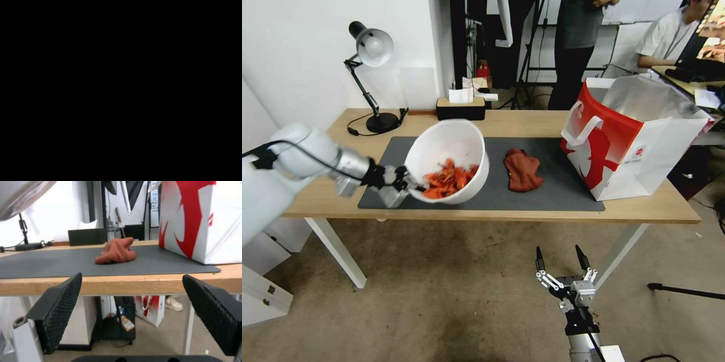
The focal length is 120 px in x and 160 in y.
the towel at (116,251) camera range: 34.2 cm
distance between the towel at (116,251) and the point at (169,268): 14.2 cm
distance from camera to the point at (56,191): 86.9 cm
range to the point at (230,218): 26.8 cm
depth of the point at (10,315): 112.3 cm
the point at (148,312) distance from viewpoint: 134.8 cm
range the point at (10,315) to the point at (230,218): 157.3 cm
